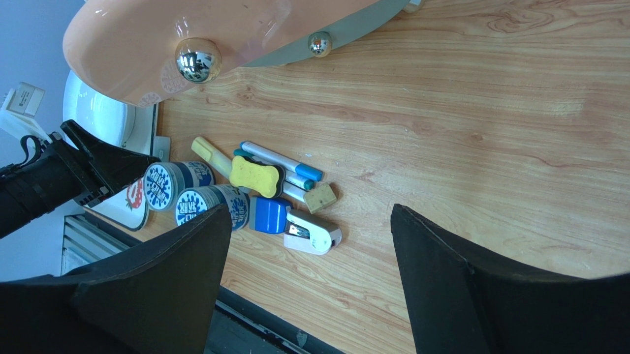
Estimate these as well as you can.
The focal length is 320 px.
Vector, fingertips to the yellow eraser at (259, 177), camera axes x right, y down, z forward, cm.

-6.0, -1.5, 22.2

Taking the point where the gripper's fingers meet when closed as the origin, give the x, y, z location of the chrome knob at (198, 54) in cm along the camera axes, x right, y down, z forward.

-5.4, -7.6, 0.3

